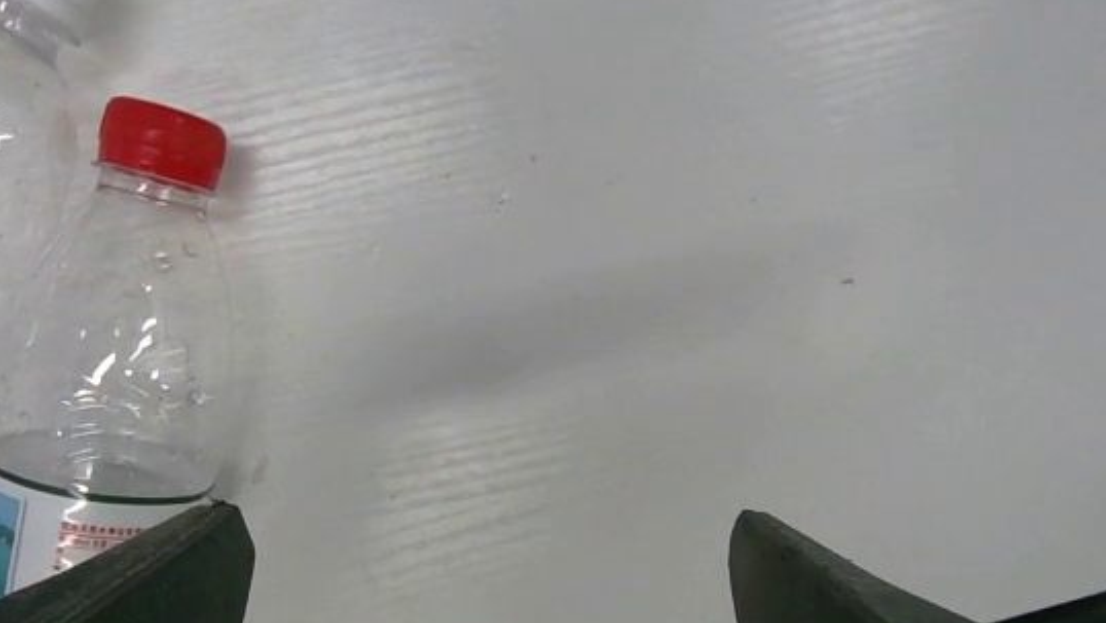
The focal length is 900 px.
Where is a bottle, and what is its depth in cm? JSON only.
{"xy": [99, 420], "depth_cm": 25.8}
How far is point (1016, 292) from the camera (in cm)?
32.3
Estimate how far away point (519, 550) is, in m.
0.313
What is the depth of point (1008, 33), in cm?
30.4
